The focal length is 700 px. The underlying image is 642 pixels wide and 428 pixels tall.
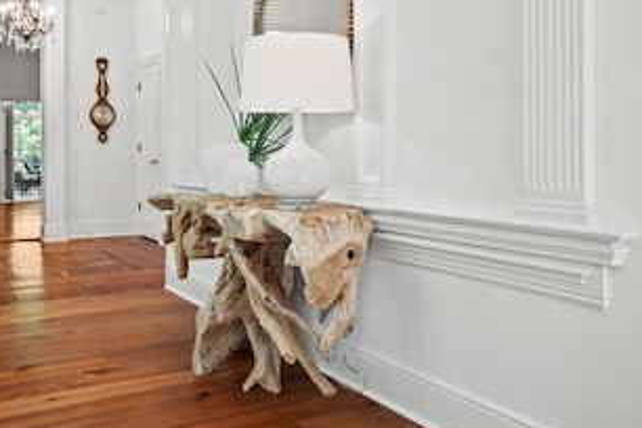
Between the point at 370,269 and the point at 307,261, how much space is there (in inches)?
18.3

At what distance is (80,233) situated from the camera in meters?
7.30

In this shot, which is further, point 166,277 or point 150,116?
point 150,116

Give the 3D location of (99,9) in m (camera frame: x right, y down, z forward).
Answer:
(-2.41, -2.21, 7.26)

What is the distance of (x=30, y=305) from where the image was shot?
13.8 feet

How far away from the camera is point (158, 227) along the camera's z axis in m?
7.04

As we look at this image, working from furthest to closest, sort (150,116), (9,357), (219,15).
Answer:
(150,116), (219,15), (9,357)

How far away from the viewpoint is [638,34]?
1.76m

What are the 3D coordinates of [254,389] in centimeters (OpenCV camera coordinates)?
(-26, 67, 281)

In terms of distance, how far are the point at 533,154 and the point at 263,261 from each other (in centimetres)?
124

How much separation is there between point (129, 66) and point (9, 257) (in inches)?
99.9

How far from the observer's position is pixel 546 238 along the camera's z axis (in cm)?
201

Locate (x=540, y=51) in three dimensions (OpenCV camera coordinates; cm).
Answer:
(60, -46, 197)

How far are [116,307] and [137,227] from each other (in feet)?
11.6

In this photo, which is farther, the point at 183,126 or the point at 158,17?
the point at 158,17

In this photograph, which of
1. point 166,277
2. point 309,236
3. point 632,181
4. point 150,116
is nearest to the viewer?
point 632,181

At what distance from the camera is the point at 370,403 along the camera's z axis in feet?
8.89

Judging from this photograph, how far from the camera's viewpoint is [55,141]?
279 inches

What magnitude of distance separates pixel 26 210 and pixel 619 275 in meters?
10.2

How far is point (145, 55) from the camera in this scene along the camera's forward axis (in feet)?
23.8

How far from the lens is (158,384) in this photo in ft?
9.34

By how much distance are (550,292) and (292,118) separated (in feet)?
4.22

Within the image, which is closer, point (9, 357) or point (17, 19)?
point (9, 357)
